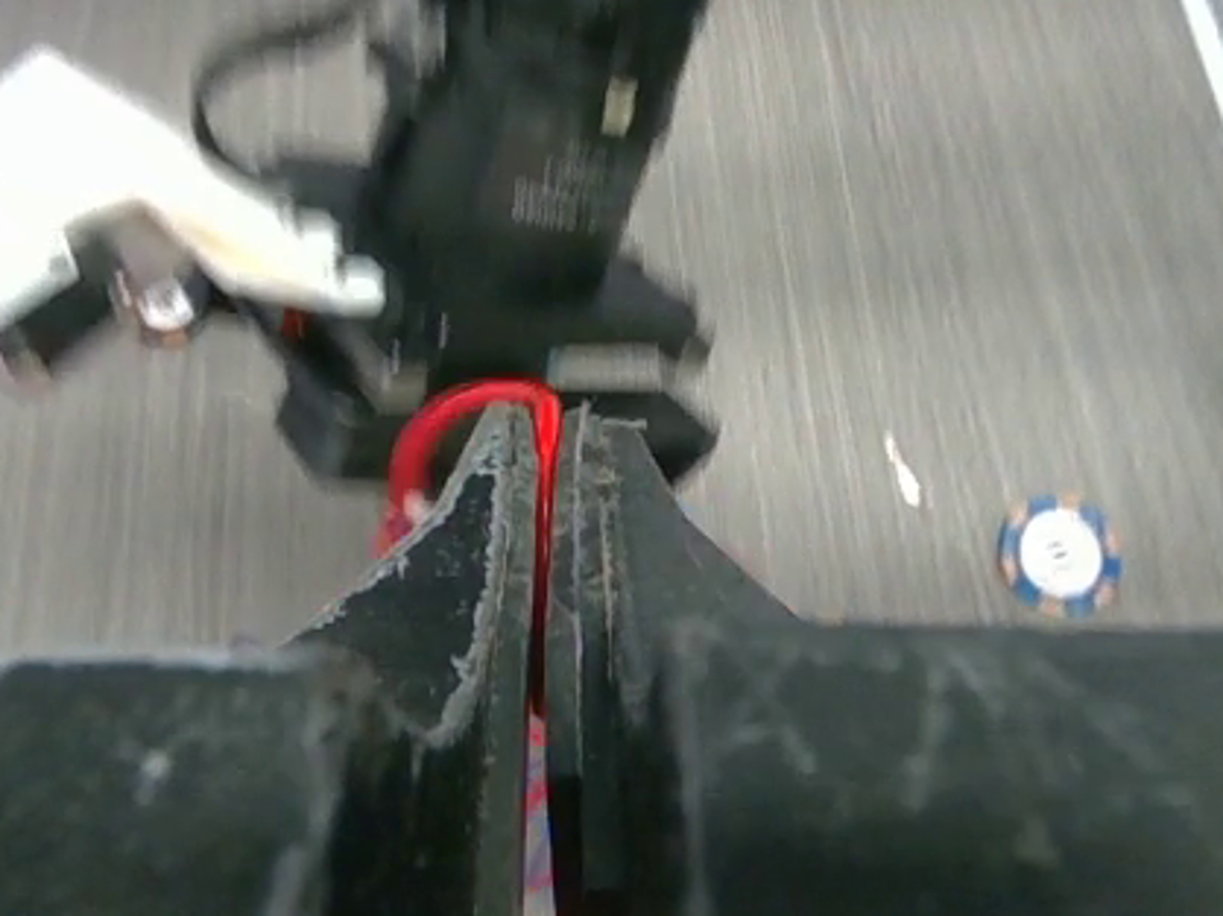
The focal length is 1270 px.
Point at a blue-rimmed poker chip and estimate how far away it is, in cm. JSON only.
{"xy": [1057, 539], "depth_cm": 43.3}
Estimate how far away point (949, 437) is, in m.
0.457
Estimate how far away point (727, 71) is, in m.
0.540
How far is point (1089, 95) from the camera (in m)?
0.522
